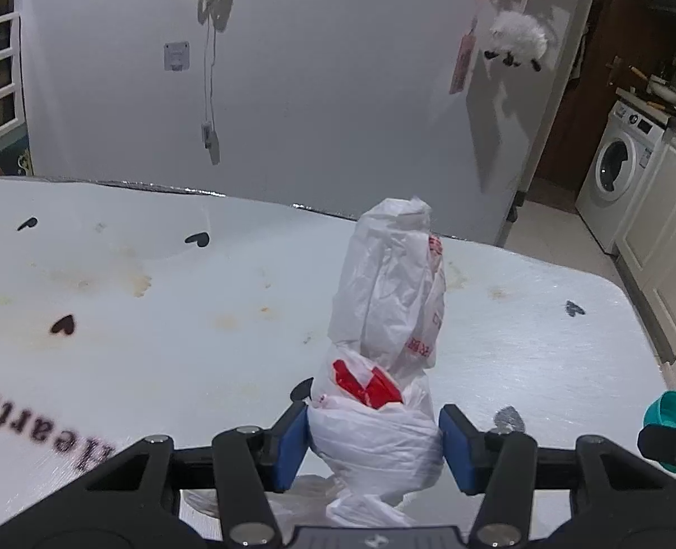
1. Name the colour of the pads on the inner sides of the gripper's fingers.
Blue
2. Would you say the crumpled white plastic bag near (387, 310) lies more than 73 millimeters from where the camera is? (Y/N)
Y.
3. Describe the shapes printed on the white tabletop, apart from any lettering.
Scattered dark hearts
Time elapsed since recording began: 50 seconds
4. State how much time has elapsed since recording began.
50 seconds have elapsed since recording began.
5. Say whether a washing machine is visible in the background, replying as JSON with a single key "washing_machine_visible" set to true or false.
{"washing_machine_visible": true}
